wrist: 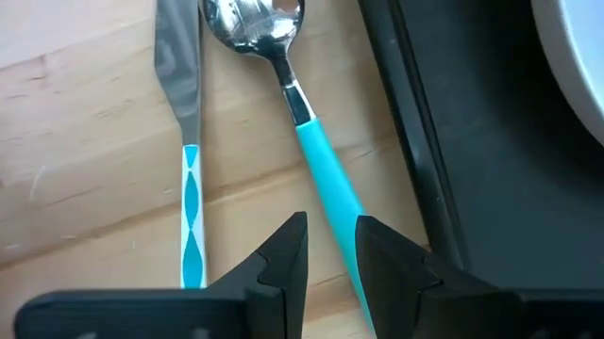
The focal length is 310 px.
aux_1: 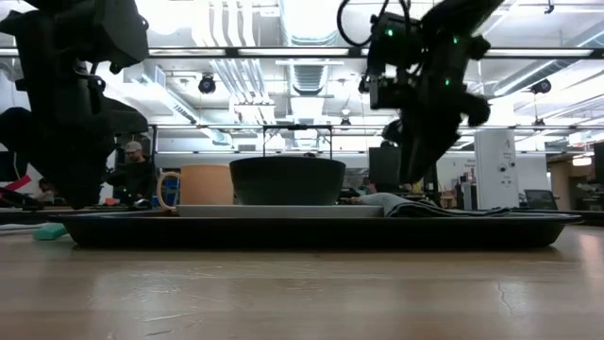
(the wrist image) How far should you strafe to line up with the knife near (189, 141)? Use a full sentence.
Centering the tool tip on the knife near (189, 141) calls for a sideways translation of 5.8 cm left.
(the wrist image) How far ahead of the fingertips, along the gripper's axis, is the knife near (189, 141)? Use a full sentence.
The along-axis distance from the fingertips to the knife near (189, 141) works out to 2.7 cm.
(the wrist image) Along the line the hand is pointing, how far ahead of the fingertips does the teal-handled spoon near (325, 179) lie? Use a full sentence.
Moving straight along its axis, the tool tip reaches the level of the teal-handled spoon near (325, 179) after 2.1 cm.
